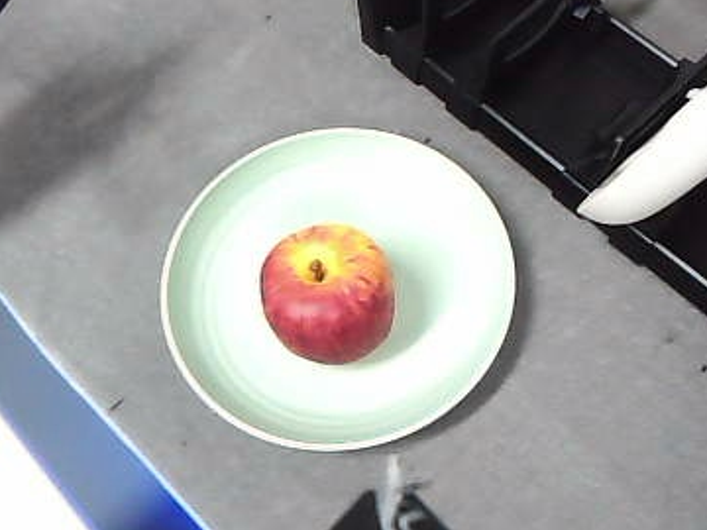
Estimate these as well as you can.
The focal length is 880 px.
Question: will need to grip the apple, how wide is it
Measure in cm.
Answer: I'd say 6.8 cm.

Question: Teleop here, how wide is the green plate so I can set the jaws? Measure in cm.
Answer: About 19.8 cm across.

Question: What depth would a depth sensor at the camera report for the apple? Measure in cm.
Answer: I'd say 44.6 cm.

